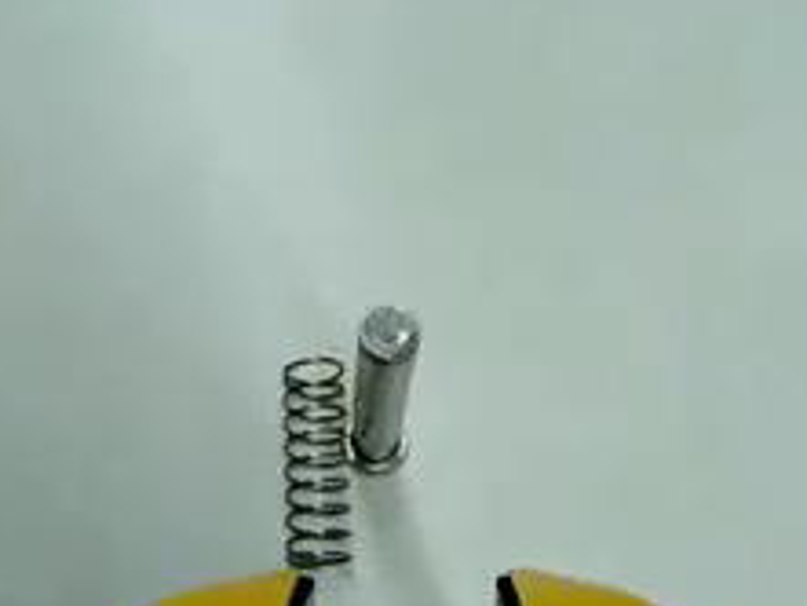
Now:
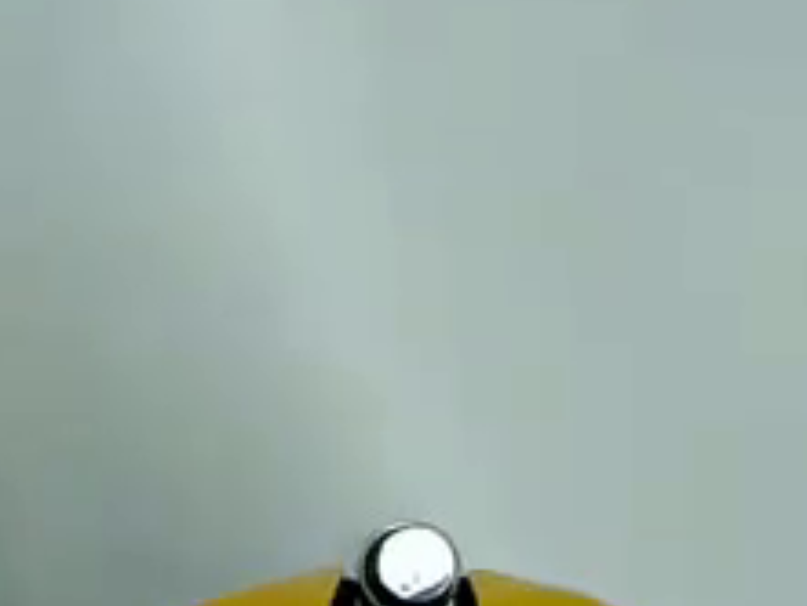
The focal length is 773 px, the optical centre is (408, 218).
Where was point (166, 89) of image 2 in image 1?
[166, 48]
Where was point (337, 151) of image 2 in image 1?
[313, 90]
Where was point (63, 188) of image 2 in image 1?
[82, 128]
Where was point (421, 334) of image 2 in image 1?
[389, 224]
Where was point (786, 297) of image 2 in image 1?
[704, 194]
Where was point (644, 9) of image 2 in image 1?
out of view
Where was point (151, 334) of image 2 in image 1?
[163, 234]
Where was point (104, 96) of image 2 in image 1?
[112, 56]
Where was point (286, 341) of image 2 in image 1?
[277, 233]
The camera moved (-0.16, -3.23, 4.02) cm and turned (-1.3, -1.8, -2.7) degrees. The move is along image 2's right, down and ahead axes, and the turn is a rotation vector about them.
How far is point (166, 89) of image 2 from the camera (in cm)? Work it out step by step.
Same point in image 1: (166, 48)
Lens distortion: too large to triangulate
Estimated depth ≈ 23.3 cm
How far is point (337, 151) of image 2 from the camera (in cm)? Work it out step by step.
Same point in image 1: (313, 90)
Lens distortion: small
Corrected for the turn = (313, 90) rotated by (1.3, 1.8, 2.7) degrees = (344, 69)
Disparity in y = 69 - 151 = -82 px
Pixels from centre = 69 - 218 = -149 px
Depth = (focal length × move down - pixels from centre × move ahead) / disparity = (773 × (-3.23) - (-149) × 4.02) / (-82) = (-2496.79 - (-598.98)) / (-82) = -1897.81 / (-82) = 23.1 cm
